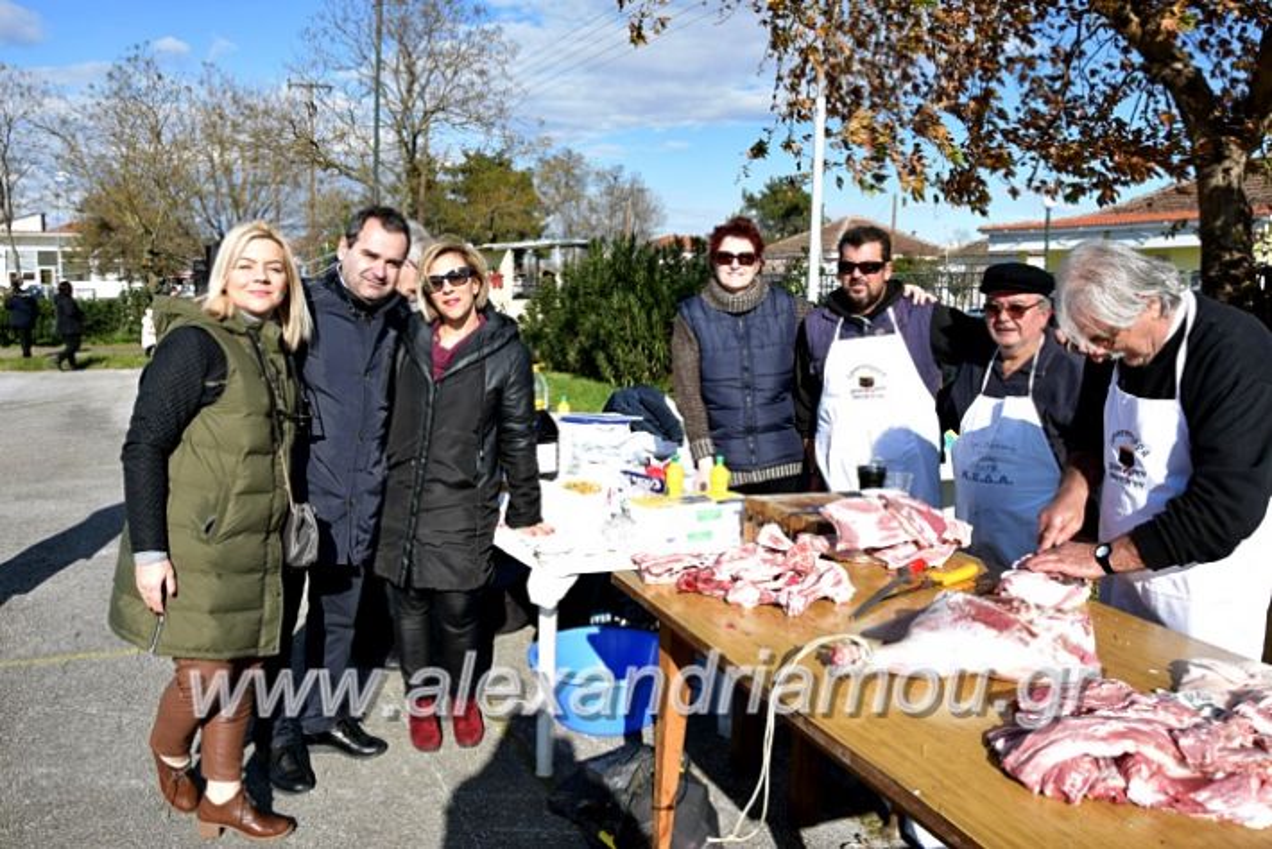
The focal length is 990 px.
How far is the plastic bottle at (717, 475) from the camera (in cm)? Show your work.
Edge pixels: (720, 455), (717, 499)
Real size parallel to the image plane ≈ 15.5 cm
Size in the image = √((720 − 717)² + (499 − 455)²) = 44 px
Depth = focal length × real size / size in the image = 990 × 15.5 / 44 = 348.8 cm
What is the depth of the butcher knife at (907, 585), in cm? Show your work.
Edge pixels: (852, 611), (981, 574)
Real size parallel to the image plane ≈ 36.8 cm
Size in the image = √((981 − 852)² + (611 − 574)²) = 134 px
Depth = focal length × real size / size in the image = 990 × 36.8 / 134 = 271.9 cm
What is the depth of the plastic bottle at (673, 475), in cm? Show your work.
Edge pixels: (674, 457), (674, 498)
Real size parallel to the image plane ≈ 15.1 cm
Size in the image = 498 − 457 = 41 px
Depth = focal length × real size / size in the image = 990 × 15.1 / 41 = 364.6 cm
